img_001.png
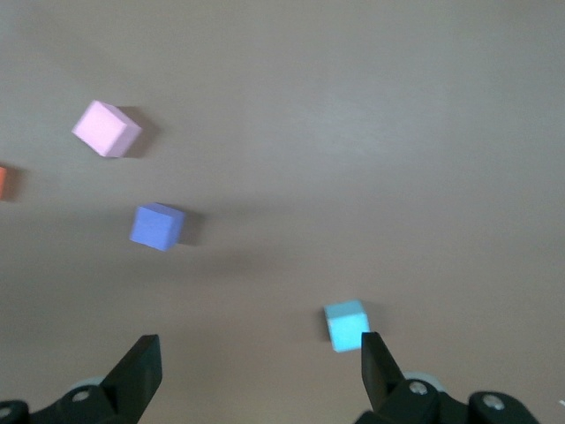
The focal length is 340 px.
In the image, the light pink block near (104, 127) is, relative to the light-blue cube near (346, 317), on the left.
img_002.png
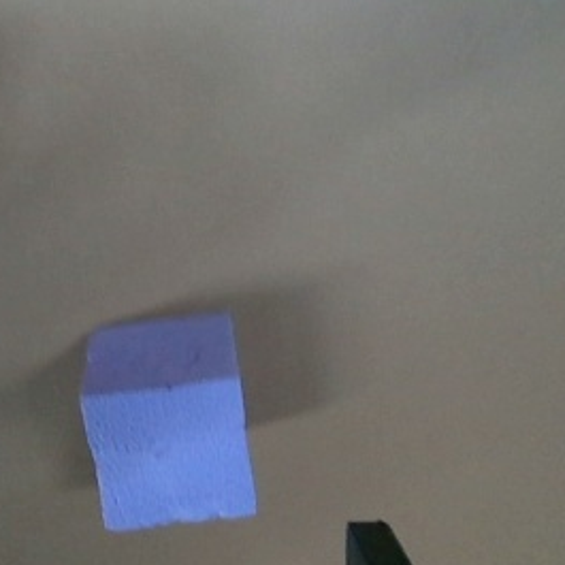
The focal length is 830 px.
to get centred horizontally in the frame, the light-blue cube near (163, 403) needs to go right.
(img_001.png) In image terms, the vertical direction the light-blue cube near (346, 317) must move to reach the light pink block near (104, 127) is up.
